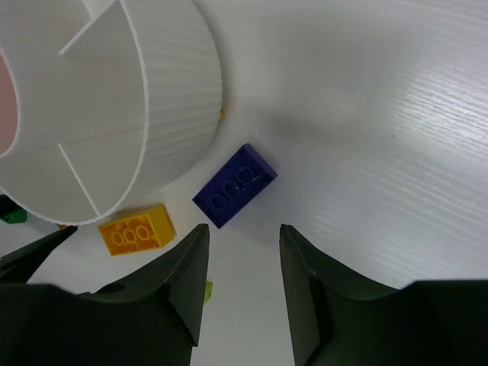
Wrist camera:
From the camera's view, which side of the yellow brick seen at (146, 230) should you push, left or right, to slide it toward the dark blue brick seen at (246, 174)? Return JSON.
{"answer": "left"}
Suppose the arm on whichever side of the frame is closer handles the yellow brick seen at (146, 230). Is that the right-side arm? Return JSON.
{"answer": "no"}
